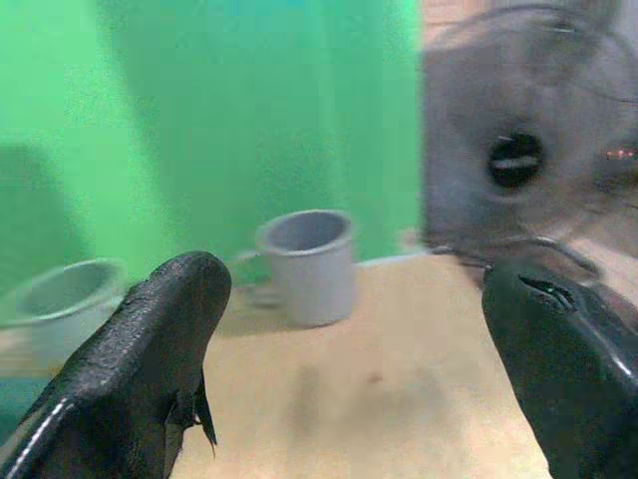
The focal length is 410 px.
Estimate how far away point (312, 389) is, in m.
0.30
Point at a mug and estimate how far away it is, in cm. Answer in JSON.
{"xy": [326, 288], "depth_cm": 35.4}
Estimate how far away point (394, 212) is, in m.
0.44
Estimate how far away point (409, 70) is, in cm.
37.4
